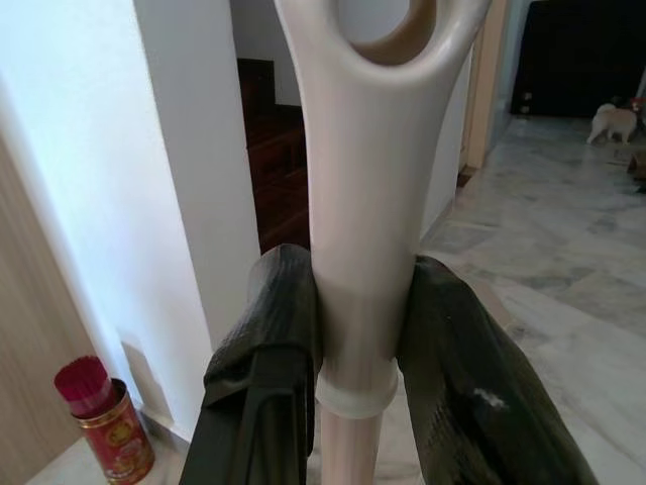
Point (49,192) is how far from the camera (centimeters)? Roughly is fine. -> 73cm
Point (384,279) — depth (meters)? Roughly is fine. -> 0.08m
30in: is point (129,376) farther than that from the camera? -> Yes
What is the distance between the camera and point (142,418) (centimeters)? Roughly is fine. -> 94cm
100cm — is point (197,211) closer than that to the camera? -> Yes
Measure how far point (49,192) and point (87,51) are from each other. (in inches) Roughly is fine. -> 14in
